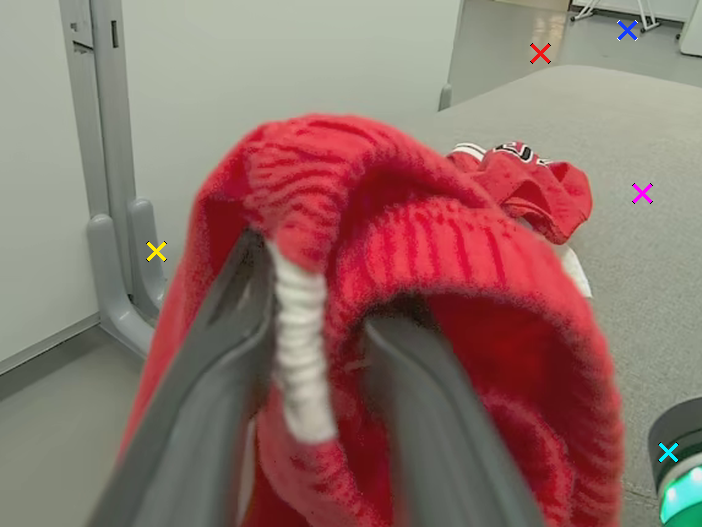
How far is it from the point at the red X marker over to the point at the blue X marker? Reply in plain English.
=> The vector from the point at the red X marker to the point at the blue X marker has a length of 86.7 cm.
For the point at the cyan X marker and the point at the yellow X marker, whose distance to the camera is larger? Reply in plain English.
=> Between the point at the cyan X marker and the point at the yellow X marker, the greater distance from the camera belongs to the point at the yellow X marker.
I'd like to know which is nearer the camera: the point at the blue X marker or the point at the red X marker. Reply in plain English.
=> Between the point at the blue X marker and the point at the red X marker, the one more in the foreground is the point at the red X marker.
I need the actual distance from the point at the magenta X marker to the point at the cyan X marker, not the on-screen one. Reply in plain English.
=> A string stretched from the point at the magenta X marker to the point at the cyan X marker would measure 57.9 cm.
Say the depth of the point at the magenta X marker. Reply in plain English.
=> In this image, the depth of the point at the magenta X marker is roughly 72.6 cm.
